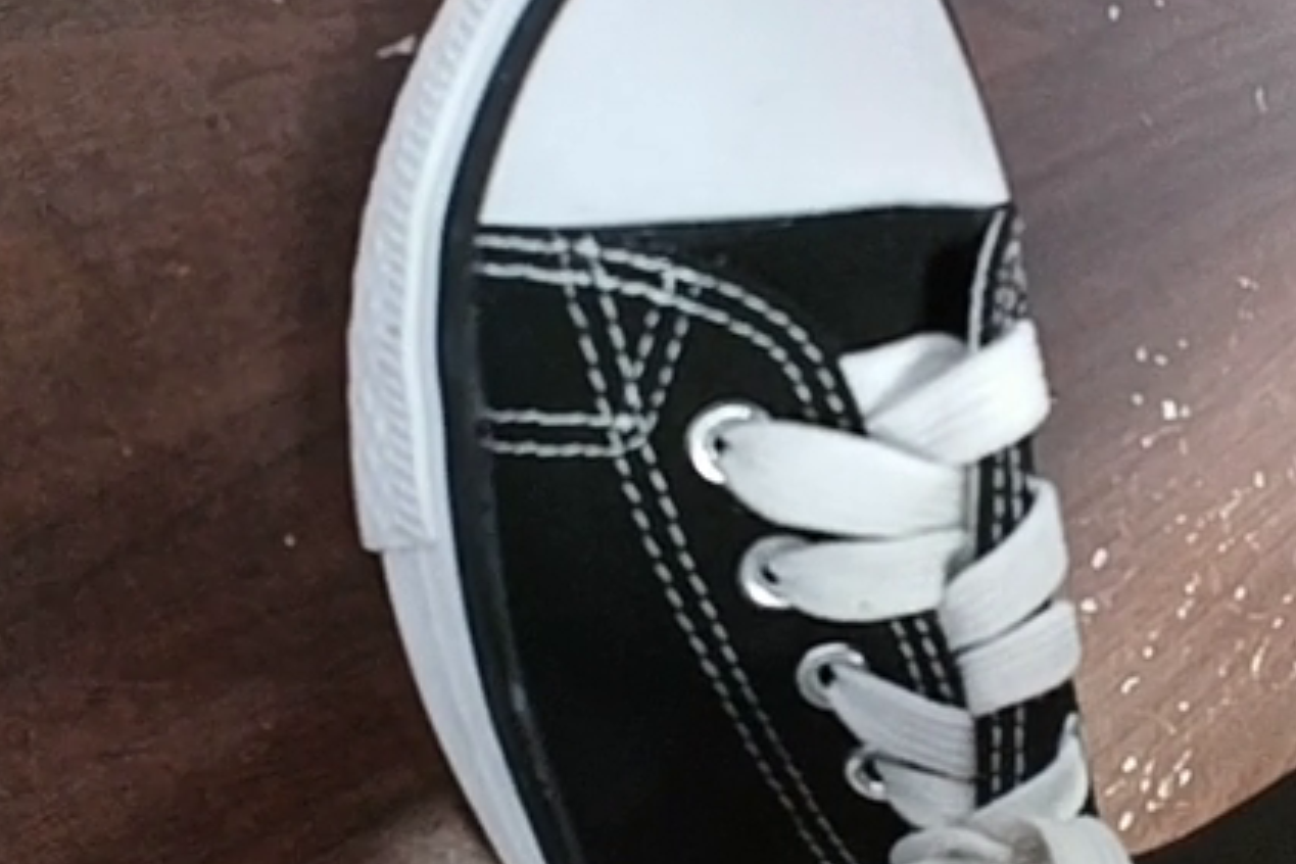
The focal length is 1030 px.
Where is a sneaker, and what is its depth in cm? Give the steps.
Pixel: (709, 516)
Edge pixels: (368, 546), (1040, 425)
Span in pixels = sqrt((1040 - 368)^2 + (546 - 425)^2) = 683 px
Physical span: about 7.8 cm
Distance = focal length * physical span / span in pixels = 1030 * 7.8 / 683 = 11.8 cm
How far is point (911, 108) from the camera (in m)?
0.119
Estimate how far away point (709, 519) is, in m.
0.112
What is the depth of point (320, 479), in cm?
11.8
